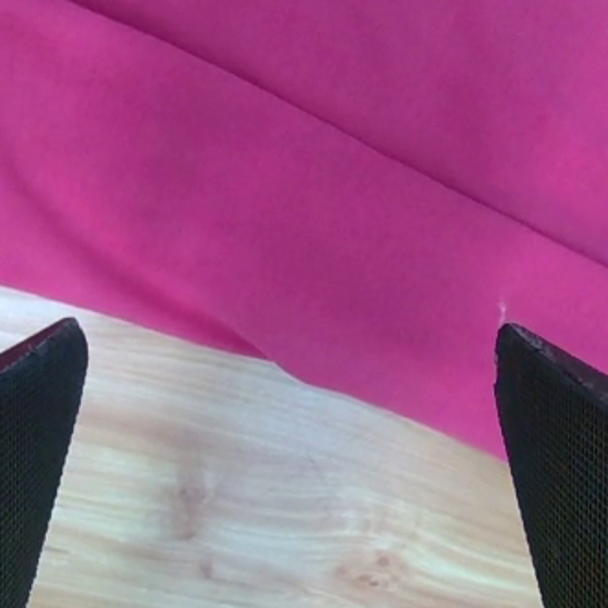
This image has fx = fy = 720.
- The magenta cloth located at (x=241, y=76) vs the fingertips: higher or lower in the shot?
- higher
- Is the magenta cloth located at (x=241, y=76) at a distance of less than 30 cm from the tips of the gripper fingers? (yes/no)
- yes
